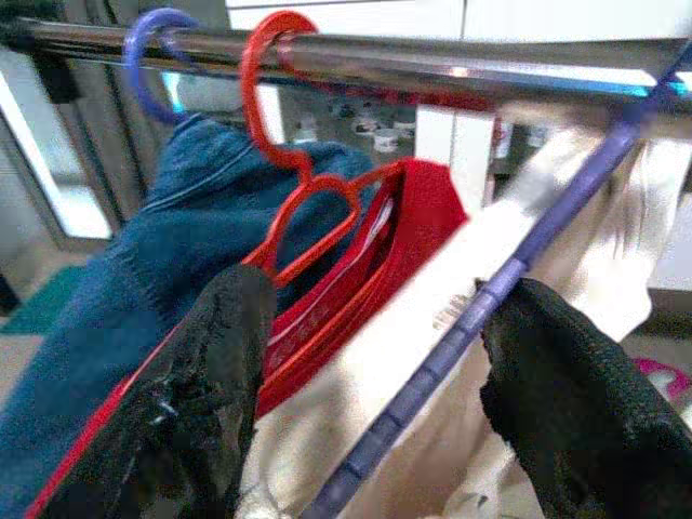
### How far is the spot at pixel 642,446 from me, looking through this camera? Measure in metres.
0.057 metres.

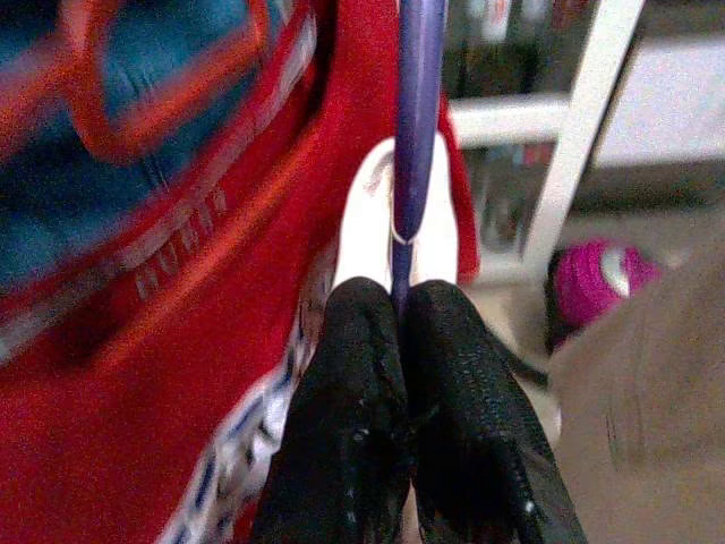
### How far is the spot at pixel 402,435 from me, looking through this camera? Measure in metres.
0.062 metres.

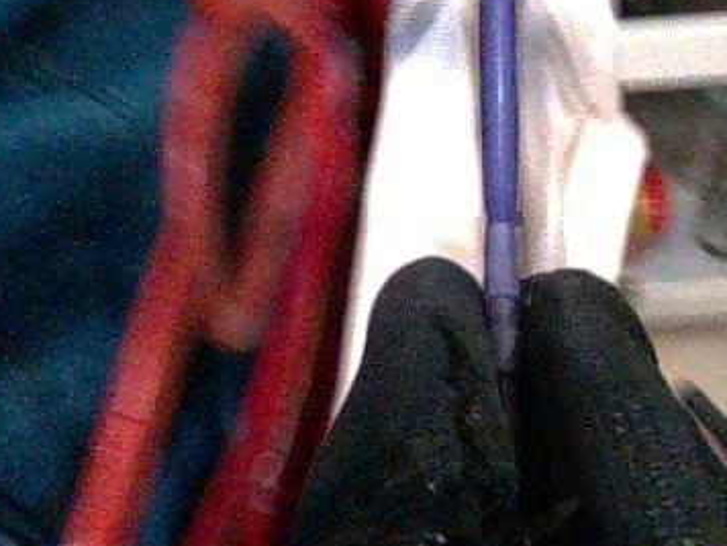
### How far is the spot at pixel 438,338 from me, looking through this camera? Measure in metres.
0.074 metres.

